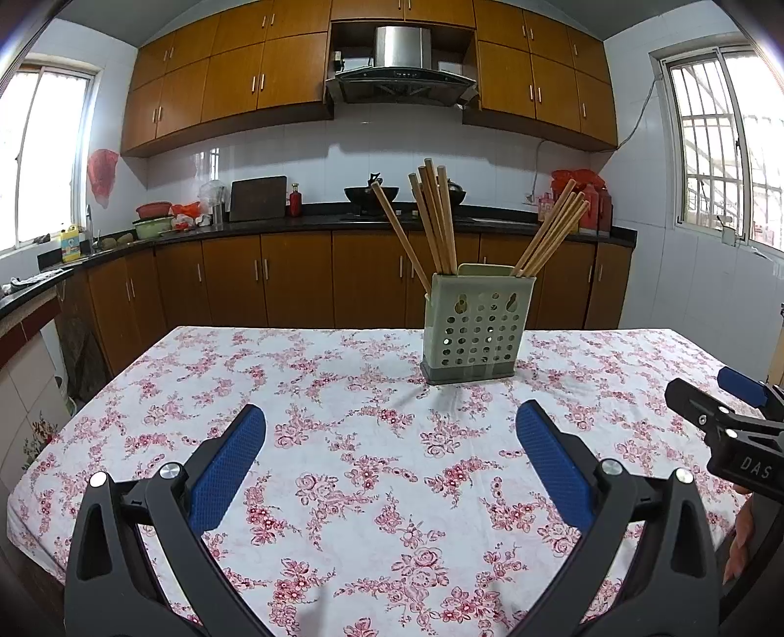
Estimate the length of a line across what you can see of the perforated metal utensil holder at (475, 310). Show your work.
Actual size ≈ 15.7 cm
Opposite edges: (473, 380), (482, 264)
Size in pixels = √((482 - 473)² + (380 - 264)²) = 116 px
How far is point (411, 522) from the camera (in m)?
0.194
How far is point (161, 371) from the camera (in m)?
0.353
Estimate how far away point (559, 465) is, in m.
0.074
